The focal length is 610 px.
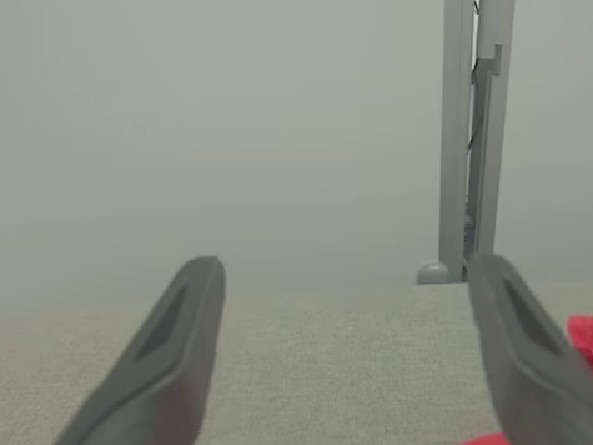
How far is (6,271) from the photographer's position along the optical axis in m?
0.794

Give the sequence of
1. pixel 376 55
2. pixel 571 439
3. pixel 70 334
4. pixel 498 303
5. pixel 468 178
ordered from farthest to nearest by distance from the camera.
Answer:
1. pixel 468 178
2. pixel 376 55
3. pixel 70 334
4. pixel 498 303
5. pixel 571 439

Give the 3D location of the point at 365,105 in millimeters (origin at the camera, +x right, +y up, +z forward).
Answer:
(77, 129, 677)

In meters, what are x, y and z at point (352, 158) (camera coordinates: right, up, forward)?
(0.066, 0.073, 0.701)

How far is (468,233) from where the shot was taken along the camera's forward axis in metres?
0.747

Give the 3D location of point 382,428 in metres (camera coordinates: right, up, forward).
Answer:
(0.045, -0.106, 0.310)

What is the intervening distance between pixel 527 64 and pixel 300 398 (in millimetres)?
486

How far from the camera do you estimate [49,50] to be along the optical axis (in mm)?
679

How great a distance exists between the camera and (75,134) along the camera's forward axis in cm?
71.5

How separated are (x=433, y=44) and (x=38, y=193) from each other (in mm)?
486

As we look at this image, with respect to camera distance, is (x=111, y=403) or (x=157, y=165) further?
(x=157, y=165)

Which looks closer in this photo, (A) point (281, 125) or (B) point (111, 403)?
(B) point (111, 403)

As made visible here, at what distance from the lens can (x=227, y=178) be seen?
0.722 m

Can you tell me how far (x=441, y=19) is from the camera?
63.5 cm

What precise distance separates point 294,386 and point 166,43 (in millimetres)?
445

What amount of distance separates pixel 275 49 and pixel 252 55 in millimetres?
25

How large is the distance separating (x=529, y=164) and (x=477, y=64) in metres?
0.136

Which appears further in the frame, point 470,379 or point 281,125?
point 281,125

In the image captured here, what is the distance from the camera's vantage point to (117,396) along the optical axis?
0.248 ft

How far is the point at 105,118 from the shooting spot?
0.704 m

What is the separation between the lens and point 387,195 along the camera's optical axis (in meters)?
0.718

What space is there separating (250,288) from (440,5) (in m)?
0.399

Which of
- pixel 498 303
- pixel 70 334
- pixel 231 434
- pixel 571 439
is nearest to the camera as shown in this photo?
pixel 571 439
